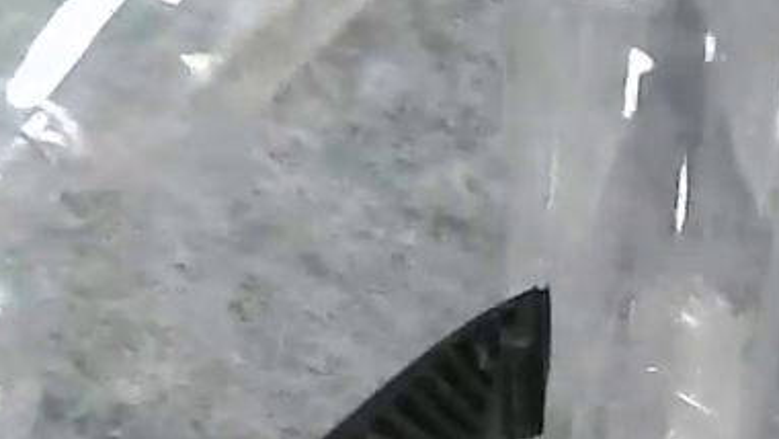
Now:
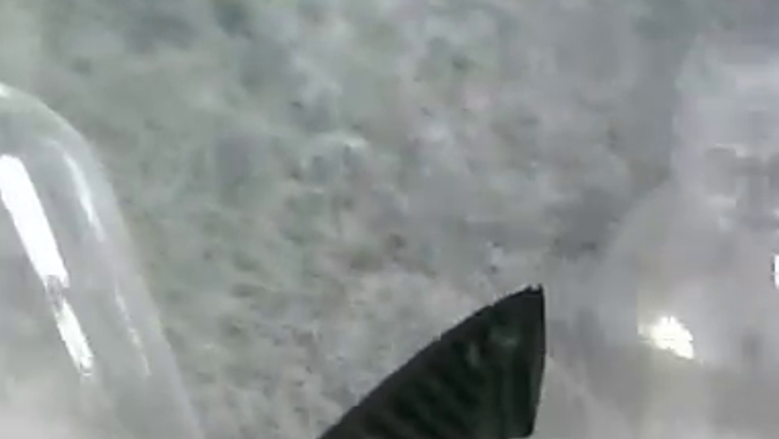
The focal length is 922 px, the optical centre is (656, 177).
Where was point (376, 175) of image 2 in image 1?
out of view
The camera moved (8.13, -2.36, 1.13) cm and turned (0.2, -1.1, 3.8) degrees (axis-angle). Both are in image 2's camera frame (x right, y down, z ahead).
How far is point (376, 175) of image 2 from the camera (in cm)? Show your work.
Same point in image 1: out of view, so can't triangulate
Estimated depth ≈ 13.1 cm
